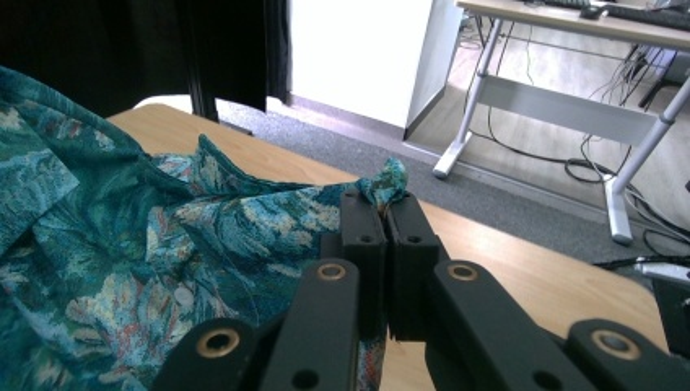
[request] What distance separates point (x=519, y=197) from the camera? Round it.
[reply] Somewhere near 160 centimetres.
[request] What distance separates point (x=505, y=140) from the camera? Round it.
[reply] Somewhere near 201 centimetres.
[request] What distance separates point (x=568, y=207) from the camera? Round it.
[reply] Somewhere near 157 centimetres.
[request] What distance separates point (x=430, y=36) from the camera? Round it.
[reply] Somewhere near 163 centimetres.
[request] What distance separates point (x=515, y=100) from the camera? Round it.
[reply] Somewhere near 167 centimetres.
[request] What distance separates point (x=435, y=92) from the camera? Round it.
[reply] Somewhere near 215 centimetres.
